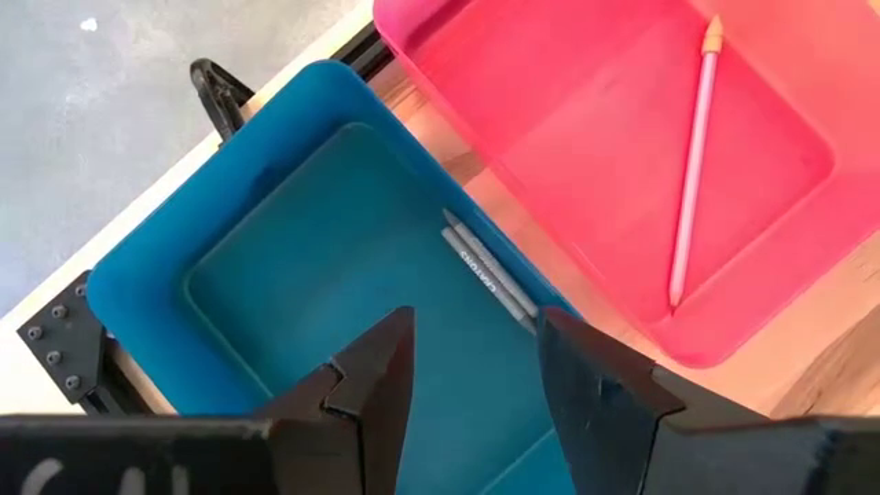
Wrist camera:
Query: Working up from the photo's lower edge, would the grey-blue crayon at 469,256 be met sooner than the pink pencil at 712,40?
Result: yes
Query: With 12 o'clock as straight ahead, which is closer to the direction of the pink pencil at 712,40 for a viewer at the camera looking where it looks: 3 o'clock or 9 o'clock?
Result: 3 o'clock
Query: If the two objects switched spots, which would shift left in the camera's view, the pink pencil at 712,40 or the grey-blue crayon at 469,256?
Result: the pink pencil
